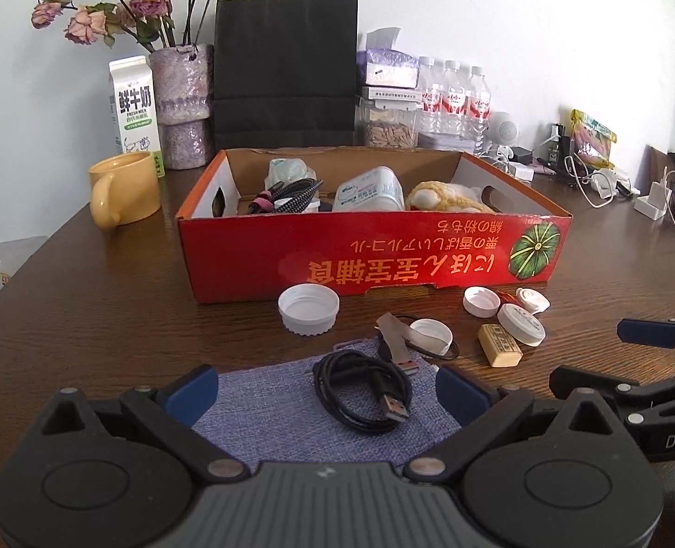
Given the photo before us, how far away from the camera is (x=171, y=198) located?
1.495ft

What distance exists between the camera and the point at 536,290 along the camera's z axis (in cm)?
28.3

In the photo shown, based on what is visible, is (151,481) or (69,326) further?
(69,326)

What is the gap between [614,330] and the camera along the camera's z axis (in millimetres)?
235

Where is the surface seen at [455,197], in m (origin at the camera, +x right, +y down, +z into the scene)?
(0.113, -0.074, 0.314)

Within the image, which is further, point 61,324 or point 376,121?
point 376,121

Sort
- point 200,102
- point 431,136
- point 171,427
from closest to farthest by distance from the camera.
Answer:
point 171,427
point 200,102
point 431,136

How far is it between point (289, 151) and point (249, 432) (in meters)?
0.343

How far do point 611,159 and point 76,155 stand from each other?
1.489 meters

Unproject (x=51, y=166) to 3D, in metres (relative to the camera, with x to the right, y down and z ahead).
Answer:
(-0.711, -0.275, 0.607)

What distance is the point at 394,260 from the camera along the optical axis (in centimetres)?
25.1

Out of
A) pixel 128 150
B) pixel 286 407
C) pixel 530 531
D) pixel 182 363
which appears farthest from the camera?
pixel 128 150

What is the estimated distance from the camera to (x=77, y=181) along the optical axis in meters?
0.647

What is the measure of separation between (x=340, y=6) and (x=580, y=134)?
700 mm

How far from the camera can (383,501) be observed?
1.92 inches

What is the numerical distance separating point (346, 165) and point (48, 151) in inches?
29.72

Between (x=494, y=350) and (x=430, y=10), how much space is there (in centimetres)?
72.0

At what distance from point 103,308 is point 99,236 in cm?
16.7

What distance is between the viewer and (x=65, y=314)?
8.96 inches

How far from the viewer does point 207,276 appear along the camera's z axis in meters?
0.234

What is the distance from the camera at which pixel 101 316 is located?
9.05 inches

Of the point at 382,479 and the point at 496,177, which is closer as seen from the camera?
the point at 382,479

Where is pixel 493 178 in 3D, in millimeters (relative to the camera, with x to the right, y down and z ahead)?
(189, -116, 378)
